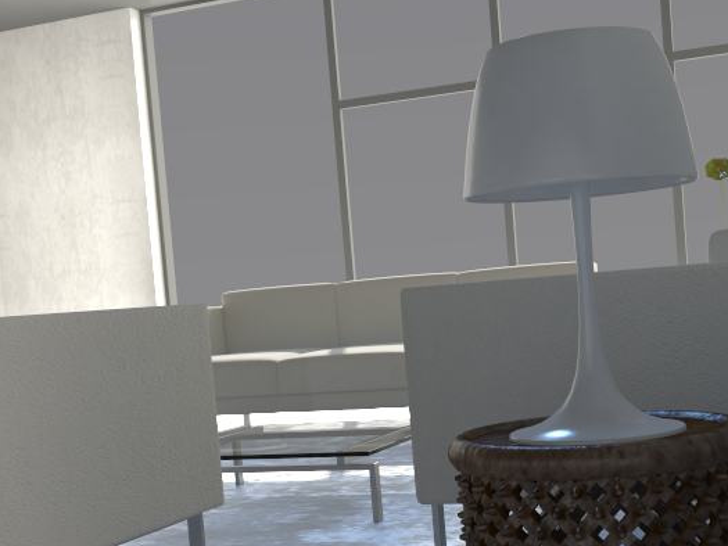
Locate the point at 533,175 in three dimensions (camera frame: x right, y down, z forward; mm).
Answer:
(233, -134, 1704)

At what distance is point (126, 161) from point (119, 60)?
2.07 ft

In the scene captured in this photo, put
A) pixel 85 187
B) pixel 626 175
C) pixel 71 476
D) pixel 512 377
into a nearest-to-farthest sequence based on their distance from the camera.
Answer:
1. pixel 626 175
2. pixel 71 476
3. pixel 512 377
4. pixel 85 187

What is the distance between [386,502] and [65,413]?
1.44 m

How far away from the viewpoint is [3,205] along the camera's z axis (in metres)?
8.29

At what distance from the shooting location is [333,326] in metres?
5.40

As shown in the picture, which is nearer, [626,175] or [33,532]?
[626,175]

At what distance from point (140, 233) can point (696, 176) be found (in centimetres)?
638

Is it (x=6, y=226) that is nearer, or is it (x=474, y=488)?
(x=474, y=488)

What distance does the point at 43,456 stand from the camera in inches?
82.6

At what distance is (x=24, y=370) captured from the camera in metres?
2.07

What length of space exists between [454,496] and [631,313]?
51 centimetres

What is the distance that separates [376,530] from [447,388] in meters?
0.73

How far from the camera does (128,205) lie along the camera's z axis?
25.9 feet

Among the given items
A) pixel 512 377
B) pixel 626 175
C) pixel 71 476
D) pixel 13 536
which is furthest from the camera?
pixel 512 377

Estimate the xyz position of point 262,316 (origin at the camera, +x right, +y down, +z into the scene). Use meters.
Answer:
(-0.45, 0.20, 5.52)

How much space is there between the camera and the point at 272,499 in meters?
3.63

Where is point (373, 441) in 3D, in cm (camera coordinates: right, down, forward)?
(3, 45, 329)

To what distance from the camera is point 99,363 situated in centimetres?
227

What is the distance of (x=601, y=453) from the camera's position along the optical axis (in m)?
1.62

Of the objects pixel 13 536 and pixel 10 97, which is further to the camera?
pixel 10 97

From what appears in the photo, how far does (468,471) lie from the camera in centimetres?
176

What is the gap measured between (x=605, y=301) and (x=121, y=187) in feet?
19.6
